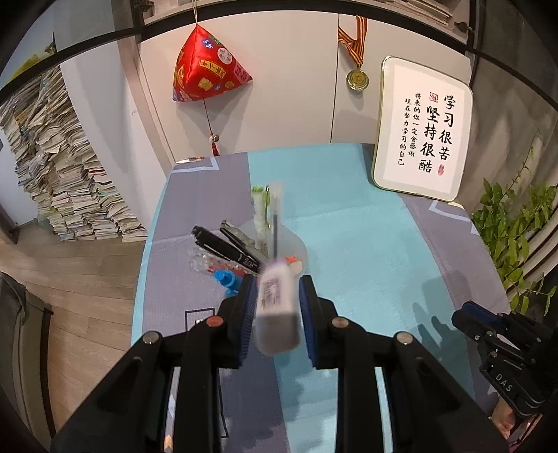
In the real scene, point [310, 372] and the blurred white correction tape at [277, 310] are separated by 5.0 inches, point to point.
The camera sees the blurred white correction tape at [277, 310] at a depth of 4.6 inches.
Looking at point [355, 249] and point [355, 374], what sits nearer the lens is point [355, 374].
